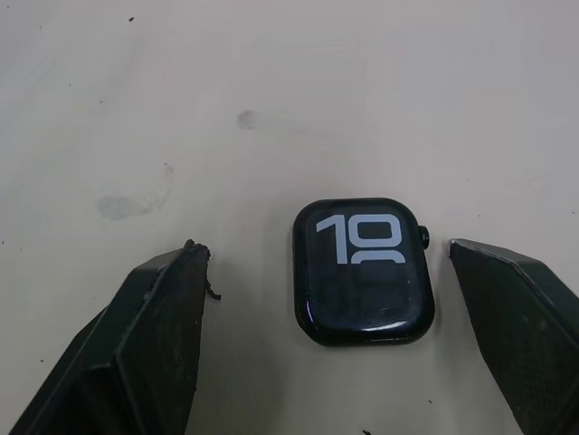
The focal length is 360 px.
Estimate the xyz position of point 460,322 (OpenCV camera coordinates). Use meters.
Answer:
(0.050, 0.030, 0.102)

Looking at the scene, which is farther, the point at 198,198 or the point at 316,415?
the point at 198,198

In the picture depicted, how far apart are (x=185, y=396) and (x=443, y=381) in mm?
67

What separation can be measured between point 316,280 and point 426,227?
45 mm

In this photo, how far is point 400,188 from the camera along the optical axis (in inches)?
4.88

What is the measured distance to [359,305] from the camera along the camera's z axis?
0.09 metres

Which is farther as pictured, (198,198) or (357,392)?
(198,198)

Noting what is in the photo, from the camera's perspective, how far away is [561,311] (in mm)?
61

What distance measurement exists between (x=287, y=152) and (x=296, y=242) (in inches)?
1.67

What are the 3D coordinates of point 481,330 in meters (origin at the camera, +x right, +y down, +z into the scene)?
(0.046, 0.027, 0.084)

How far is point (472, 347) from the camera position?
0.323 feet

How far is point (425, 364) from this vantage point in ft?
0.32

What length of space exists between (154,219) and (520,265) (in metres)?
0.11

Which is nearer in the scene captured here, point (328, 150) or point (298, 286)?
point (298, 286)

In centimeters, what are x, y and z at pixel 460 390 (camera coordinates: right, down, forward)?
(4.6, 4.6, 9.3)

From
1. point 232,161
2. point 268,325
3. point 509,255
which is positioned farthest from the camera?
point 232,161

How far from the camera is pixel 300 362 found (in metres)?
0.10

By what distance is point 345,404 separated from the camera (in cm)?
9.2

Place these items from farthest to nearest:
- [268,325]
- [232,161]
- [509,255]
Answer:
[232,161], [268,325], [509,255]

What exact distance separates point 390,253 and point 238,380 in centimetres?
5.4

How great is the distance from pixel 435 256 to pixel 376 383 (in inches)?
1.71

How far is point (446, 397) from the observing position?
9.3 cm

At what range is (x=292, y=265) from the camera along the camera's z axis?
0.10 metres
